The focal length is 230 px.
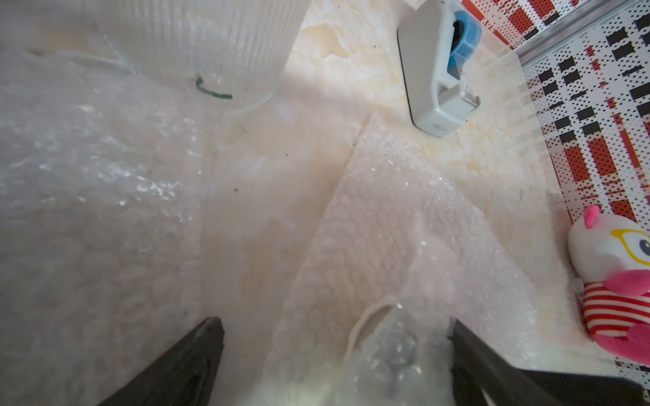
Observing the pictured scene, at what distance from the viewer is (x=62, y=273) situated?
0.257ft

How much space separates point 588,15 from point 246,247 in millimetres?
750

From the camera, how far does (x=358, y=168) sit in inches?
6.52

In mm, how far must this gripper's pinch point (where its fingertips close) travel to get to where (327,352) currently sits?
37

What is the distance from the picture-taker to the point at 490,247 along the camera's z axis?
240 mm

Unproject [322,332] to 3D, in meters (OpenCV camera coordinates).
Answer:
(-0.003, 0.067, 0.123)

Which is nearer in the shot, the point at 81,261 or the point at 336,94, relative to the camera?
the point at 81,261

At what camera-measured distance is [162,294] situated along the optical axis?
0.091 metres

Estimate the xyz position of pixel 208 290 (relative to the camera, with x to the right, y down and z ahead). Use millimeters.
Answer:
(-52, 37, 100)

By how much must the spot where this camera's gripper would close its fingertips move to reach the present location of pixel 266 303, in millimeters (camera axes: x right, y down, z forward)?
(-30, -3, 16)

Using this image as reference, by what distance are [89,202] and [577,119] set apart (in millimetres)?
749

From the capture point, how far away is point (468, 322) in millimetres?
188

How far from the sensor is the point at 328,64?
0.577ft

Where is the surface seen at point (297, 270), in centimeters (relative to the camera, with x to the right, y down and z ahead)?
(-1.6, 3.5, 12.4)

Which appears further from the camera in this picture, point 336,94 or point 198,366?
point 336,94

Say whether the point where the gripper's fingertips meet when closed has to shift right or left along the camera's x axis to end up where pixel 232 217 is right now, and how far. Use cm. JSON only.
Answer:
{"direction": "left", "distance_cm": 4.7}

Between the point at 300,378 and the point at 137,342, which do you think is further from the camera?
the point at 300,378

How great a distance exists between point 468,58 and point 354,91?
0.121 m

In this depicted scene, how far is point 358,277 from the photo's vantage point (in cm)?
14.3

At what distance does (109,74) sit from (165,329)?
0.104m

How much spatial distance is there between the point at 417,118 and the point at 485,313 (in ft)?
0.581

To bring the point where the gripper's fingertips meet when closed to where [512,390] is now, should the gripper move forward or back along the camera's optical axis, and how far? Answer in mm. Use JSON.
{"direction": "back", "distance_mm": 36}

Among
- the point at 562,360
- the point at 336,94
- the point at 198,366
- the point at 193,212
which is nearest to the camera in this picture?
the point at 198,366

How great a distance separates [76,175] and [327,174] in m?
0.115

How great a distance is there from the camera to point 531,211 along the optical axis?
330 mm

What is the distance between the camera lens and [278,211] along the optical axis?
12.6cm

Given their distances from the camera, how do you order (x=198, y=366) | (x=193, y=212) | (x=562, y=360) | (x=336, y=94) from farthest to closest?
(x=562, y=360) → (x=336, y=94) → (x=193, y=212) → (x=198, y=366)
